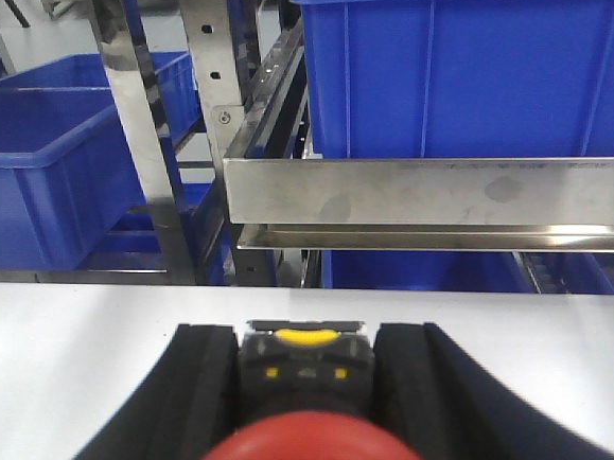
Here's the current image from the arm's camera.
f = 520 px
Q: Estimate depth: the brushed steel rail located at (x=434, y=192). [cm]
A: Somewhere near 47.7 cm.
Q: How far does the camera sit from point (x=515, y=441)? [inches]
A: About 2.8 in.
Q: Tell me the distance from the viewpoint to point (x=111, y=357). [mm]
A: Maybe 535 mm.
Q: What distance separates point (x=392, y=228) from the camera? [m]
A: 0.529 m.
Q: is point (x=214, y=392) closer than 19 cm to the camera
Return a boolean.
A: True
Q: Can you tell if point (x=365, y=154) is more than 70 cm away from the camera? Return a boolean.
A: False
